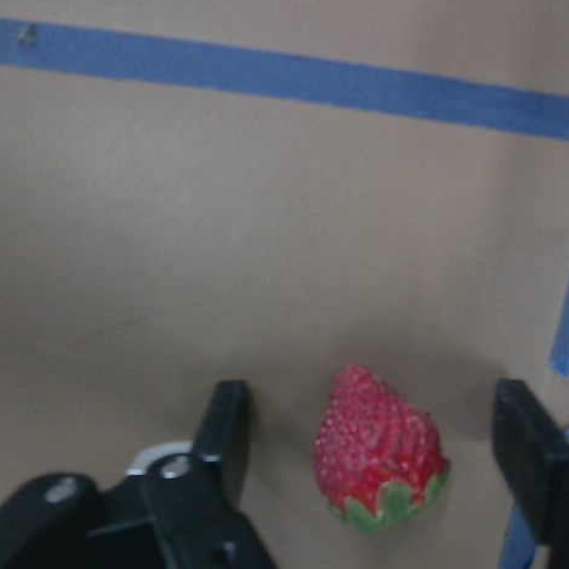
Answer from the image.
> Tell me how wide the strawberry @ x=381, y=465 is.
Somewhere near 3.0 cm.
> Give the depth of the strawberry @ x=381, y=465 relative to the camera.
About 12.0 cm from the camera.
